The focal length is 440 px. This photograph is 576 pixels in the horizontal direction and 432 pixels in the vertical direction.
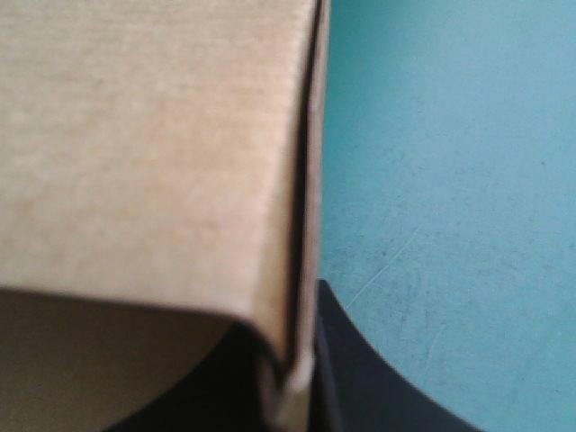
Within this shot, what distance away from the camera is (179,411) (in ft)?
0.21

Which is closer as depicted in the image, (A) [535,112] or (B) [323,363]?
(B) [323,363]

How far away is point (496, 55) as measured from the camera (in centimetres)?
33.4

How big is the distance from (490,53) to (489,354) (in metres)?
0.22

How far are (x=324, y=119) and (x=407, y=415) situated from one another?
0.27m

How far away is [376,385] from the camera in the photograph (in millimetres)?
72

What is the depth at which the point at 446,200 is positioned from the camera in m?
0.27

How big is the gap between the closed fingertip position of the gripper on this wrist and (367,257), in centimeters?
14.5

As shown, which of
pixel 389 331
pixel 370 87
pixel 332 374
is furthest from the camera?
pixel 370 87

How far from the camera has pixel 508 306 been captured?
9.38 inches

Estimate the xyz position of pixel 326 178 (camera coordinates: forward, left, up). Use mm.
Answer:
(291, -26, 11)

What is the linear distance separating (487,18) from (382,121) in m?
0.14

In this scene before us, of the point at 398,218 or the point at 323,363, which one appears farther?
the point at 398,218

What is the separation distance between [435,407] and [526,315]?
0.20 meters

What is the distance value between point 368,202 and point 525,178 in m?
0.10

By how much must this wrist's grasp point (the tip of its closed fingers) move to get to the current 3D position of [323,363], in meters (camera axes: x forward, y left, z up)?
(-0.042, -0.005, 0.002)

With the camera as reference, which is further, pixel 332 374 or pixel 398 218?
pixel 398 218

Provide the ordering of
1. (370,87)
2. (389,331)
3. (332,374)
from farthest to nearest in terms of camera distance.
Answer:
(370,87), (389,331), (332,374)

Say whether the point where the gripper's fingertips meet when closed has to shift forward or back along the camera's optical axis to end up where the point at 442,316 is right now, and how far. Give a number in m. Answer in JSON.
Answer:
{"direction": "forward", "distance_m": 0.116}

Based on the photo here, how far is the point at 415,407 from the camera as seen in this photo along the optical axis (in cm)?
6.6

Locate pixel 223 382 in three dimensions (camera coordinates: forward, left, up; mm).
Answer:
(73, 10, -30)

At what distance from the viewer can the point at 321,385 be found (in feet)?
0.24

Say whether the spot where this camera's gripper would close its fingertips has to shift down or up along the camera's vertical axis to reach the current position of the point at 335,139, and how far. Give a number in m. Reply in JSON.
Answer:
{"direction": "up", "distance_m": 0.071}

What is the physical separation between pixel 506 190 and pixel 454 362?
111 mm

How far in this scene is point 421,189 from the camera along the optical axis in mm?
280

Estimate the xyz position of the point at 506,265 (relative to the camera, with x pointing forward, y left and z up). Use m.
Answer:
(0.250, -0.122, -0.039)

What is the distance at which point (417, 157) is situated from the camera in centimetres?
29.3
